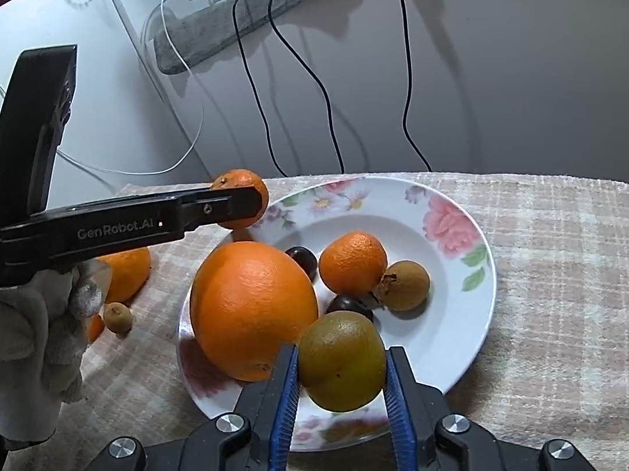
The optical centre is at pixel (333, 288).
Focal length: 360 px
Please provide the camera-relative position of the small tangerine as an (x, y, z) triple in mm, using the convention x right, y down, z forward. [9, -2, 187]
